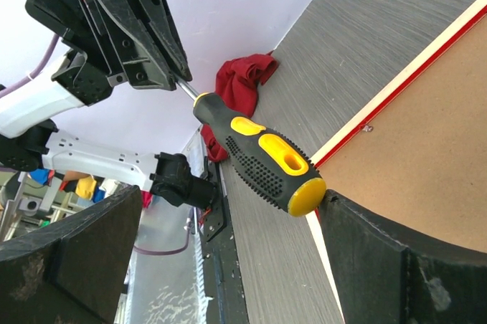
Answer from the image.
1. How far left or right should I steer the arm to line up with the screwdriver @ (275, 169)? [cm] Round it. Digits only. Count right as positive.
2
2. What depth does the camera see the screwdriver at? [cm] Round it. Digits only.
13
